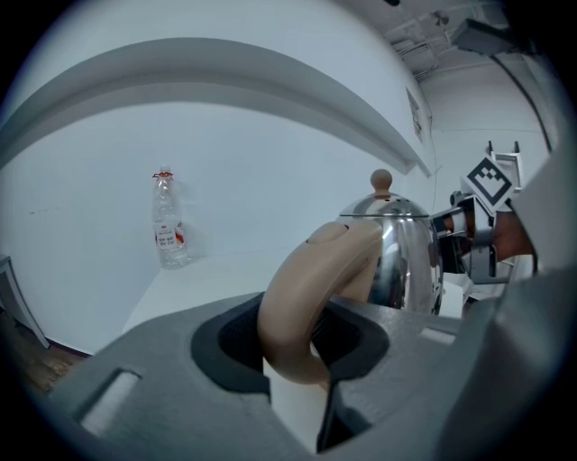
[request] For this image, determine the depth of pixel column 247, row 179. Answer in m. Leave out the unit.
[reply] 0.454
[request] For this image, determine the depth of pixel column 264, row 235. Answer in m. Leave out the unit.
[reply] 0.532
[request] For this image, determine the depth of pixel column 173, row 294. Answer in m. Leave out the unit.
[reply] 0.270
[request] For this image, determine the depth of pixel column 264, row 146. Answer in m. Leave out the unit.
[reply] 0.450
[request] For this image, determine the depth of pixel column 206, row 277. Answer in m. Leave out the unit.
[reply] 0.351
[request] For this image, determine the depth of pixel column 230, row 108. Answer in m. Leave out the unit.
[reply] 0.360
